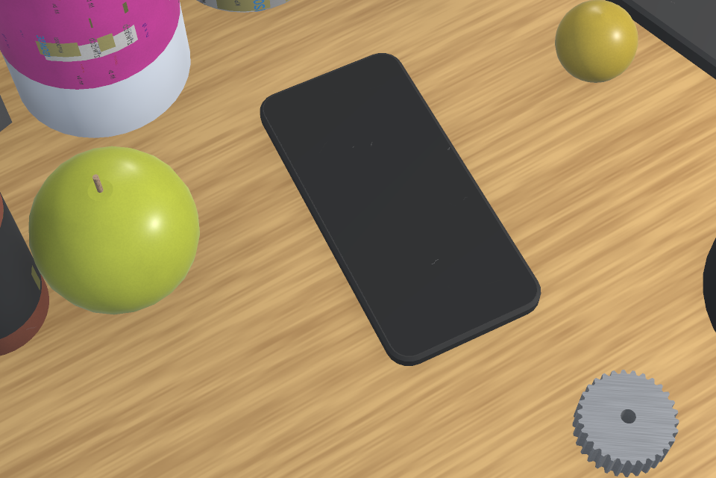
How far does the camera sit from the ball at (x=596, y=41)?
(1) 58.5cm
(2) 111.1cm
Answer:
(1) 58.5cm
How far does the camera sit from the phone at (x=399, y=209)?
(1) 37.7cm
(2) 57.3cm
(3) 87.1cm
Answer:
(2) 57.3cm
How far does the camera sit from the gear at (x=625, y=423)?
(1) 51.4cm
(2) 373.5cm
(3) 192.8cm
(4) 99.5cm
Answer:
(1) 51.4cm
How far does the camera sit from pixel (x=55, y=305)?
(1) 14.8cm
(2) 23.0cm
(3) 56.0cm
(4) 35.9cm
Answer:
(3) 56.0cm
